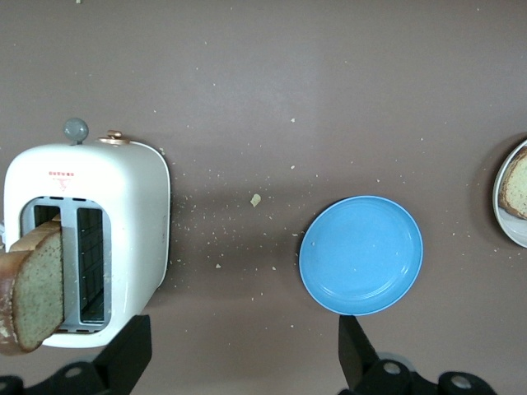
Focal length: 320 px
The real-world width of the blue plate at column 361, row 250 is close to 19.8cm.
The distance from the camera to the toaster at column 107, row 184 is 31.6cm.
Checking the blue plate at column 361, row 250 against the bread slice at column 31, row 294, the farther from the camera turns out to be the blue plate.
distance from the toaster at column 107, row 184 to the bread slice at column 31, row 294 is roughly 11.7cm
